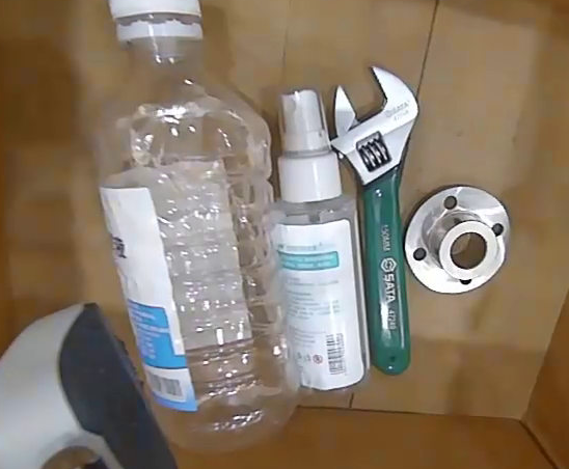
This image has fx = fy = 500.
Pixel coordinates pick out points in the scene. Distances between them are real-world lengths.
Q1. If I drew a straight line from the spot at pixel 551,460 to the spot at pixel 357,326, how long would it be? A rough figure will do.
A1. 14 centimeters

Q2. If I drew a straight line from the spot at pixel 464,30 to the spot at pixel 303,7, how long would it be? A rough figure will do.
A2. 7 centimeters

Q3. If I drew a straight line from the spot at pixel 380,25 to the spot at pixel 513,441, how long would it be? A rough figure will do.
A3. 22 centimeters

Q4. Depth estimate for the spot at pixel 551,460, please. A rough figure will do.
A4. 23 centimeters

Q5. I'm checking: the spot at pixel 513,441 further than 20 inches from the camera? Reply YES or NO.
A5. NO

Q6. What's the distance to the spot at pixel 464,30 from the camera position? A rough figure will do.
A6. 22 centimeters

